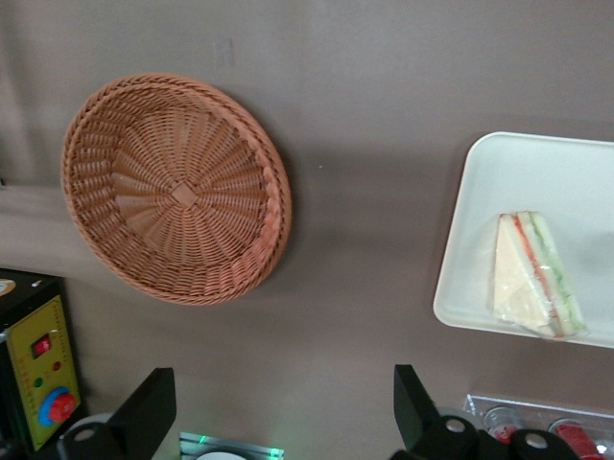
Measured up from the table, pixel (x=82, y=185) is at 4.1 cm.
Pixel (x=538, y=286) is 7.3 cm above the table.
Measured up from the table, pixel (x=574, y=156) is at 0.0 cm.
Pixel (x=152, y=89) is 4.7 cm above the table.
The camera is 47.0 cm above the table.
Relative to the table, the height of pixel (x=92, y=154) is 3.3 cm.
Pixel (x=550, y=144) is 0.0 cm above the table.
